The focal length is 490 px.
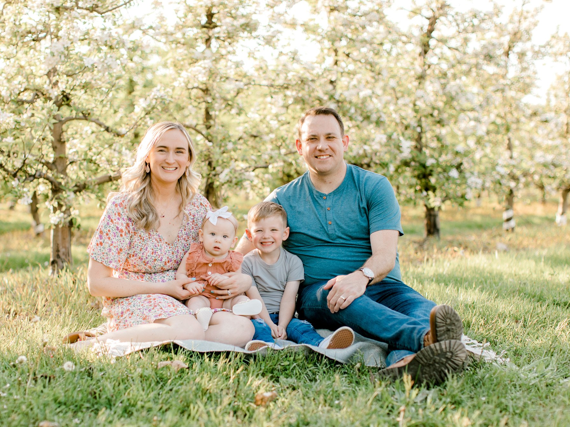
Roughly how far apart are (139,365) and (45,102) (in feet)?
13.2

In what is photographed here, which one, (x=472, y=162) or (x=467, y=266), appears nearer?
(x=467, y=266)

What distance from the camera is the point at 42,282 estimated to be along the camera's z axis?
519 cm

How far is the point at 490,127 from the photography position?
11.1 m

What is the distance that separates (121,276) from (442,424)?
2.25 metres

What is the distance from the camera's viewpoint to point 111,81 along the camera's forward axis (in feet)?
17.8

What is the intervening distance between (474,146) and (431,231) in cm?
207

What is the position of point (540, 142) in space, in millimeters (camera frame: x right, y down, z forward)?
(8248, -2289, 15897)

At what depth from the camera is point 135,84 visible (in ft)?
26.0

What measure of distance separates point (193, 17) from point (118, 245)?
4142mm

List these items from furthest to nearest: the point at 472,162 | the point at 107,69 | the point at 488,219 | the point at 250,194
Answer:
the point at 488,219, the point at 472,162, the point at 250,194, the point at 107,69

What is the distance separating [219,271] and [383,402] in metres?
1.54

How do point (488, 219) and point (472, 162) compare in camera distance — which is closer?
point (472, 162)

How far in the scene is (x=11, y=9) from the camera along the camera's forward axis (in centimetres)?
515

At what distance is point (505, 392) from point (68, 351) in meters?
2.45

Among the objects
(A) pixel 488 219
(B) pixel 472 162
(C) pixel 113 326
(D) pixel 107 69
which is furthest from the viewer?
(A) pixel 488 219

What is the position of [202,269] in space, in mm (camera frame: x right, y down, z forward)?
(-595, 402, 3488)

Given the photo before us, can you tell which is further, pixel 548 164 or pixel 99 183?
pixel 548 164

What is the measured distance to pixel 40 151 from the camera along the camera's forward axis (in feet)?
18.3

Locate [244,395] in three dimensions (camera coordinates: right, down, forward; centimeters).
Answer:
(-21, 92, 246)

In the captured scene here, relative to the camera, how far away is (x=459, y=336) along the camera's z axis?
267cm

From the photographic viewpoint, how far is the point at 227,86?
256 inches

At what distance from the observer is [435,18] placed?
33.0ft
